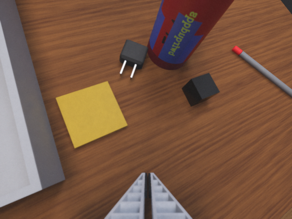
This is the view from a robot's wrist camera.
What is the Euclidean distance between the charger seen at (133, 55) and the cube seen at (200, 89)?
Answer:
approximately 9 centimeters
What is the Euclidean distance between the tile seen at (91, 113) and the spot at (76, 211)?
Answer:
approximately 9 centimeters
What is the Euclidean distance between the spot at (250, 102) and the pen seen at (262, 70)?
Answer:
approximately 6 centimeters
